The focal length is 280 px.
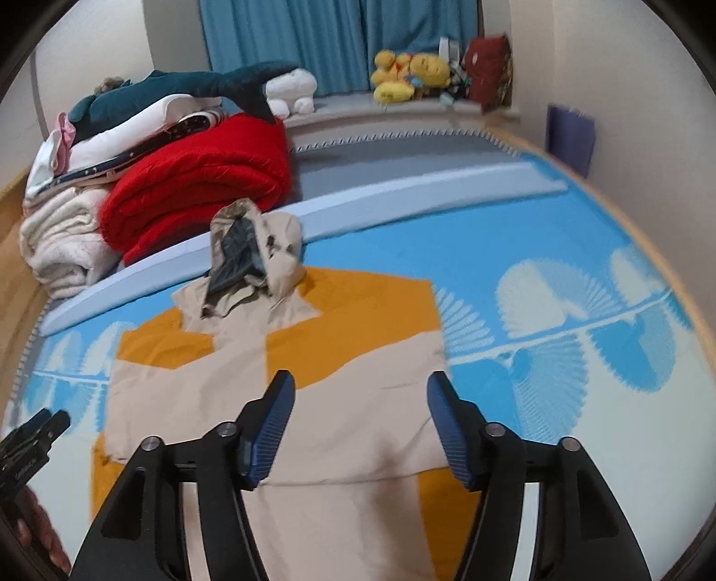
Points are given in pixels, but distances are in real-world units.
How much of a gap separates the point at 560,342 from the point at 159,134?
956 mm

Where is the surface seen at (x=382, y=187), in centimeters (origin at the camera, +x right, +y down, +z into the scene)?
(5.6, -27.4, 61.1)

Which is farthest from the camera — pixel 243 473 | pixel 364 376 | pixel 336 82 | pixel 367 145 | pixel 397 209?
pixel 336 82

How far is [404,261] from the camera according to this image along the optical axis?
0.459 metres

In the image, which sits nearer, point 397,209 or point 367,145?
point 397,209

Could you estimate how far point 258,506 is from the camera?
0.744 feet

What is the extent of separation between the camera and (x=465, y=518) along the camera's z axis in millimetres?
197

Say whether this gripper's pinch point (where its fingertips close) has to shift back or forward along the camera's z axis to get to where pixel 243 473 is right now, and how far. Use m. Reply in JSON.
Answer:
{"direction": "back", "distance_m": 0.068}

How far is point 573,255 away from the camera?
41.6 centimetres

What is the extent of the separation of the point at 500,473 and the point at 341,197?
24.61 inches

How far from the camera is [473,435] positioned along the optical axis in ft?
0.244

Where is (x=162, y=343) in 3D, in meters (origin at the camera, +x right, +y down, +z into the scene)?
(-0.326, 0.068, 0.368)

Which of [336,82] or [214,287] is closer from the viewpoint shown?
[214,287]

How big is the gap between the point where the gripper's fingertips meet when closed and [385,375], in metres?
0.191

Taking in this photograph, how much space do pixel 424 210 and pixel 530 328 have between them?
1.063 ft

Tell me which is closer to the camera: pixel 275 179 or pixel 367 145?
pixel 275 179

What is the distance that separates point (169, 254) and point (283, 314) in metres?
0.414

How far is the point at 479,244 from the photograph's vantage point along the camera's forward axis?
1.533 feet

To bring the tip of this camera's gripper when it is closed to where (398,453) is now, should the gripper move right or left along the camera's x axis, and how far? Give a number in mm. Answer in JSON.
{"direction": "right", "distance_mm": 41}

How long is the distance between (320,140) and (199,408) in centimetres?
99.3

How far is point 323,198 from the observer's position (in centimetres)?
61.0

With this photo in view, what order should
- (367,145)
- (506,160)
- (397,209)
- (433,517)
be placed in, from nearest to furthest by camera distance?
(433,517)
(397,209)
(506,160)
(367,145)

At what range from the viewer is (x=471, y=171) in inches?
24.88

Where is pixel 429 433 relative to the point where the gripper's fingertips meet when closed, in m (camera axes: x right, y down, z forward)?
(0.074, 0.103, 0.136)

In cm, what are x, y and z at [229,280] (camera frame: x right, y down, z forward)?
(-21.3, -3.7, 41.6)

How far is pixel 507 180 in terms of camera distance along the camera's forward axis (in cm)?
59.4

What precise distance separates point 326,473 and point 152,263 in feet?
2.056
